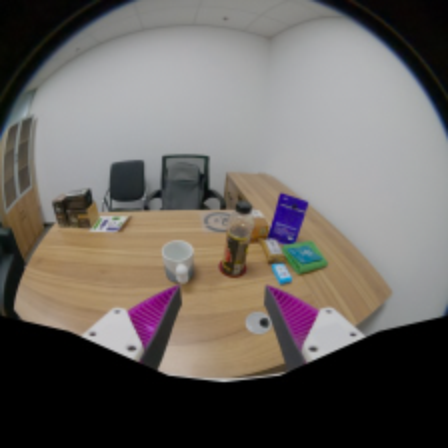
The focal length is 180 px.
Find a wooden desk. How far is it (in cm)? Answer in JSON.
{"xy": [101, 275], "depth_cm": 43.7}
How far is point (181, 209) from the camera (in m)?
1.370
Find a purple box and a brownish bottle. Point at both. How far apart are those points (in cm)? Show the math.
Purple box: at (291, 215), depth ≈ 65.8 cm
Brownish bottle: at (237, 247), depth ≈ 46.6 cm
Difference across the image ≈ 24.8 cm
Depth difference = 65.8 - 46.6 = 19.2 cm
Distance = √(difference across the image² + depth difference²) = √(24.8² + 19.2²) = 31.4 cm
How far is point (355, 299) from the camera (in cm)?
43.9
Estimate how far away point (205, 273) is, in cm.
52.6
